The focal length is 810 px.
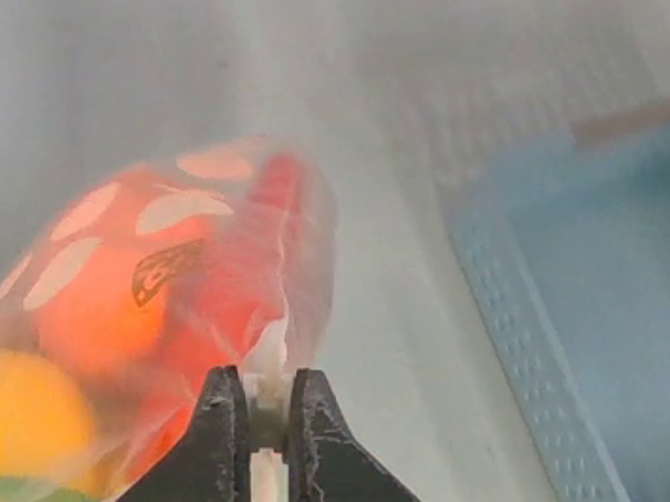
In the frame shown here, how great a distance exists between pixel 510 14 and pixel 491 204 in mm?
207

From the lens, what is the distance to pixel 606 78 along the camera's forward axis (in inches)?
23.56

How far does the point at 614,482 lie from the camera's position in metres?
0.422

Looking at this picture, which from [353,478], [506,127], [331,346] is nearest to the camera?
[353,478]

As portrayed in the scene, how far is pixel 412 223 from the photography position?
0.526 m

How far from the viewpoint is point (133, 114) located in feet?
1.655

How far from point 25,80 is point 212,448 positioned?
44.8cm

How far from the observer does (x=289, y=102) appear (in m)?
0.532

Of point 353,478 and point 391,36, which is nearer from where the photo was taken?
point 353,478

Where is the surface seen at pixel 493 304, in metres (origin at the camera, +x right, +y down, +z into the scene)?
(0.093, 0.032, 0.488)

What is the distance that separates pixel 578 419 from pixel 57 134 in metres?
0.342

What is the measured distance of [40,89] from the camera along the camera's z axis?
495mm

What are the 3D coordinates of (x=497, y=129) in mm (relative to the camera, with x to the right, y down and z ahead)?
(109, -82, 563)

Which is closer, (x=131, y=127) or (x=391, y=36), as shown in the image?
(x=131, y=127)

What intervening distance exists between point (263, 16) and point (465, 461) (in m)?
0.316

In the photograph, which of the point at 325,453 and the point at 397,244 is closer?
the point at 325,453

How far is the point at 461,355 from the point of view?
50.4 cm

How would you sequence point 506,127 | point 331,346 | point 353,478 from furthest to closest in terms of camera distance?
point 506,127 > point 331,346 > point 353,478

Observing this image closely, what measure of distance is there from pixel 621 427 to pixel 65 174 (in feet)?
1.232

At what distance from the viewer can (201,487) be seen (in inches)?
3.54

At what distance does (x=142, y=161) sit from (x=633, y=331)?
1.086 feet

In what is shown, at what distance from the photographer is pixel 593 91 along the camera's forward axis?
59.3cm

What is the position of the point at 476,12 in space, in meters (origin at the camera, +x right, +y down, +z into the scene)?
(0.099, -0.169, 0.591)
